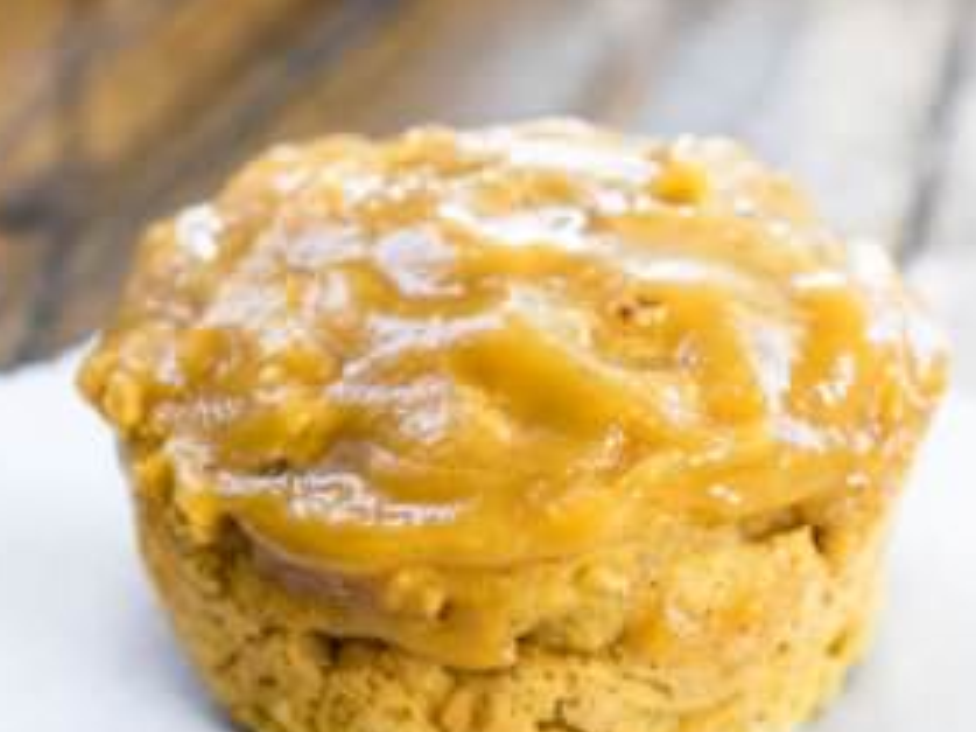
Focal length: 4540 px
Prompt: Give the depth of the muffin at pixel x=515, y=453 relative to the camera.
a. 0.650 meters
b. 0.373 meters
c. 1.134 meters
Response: b

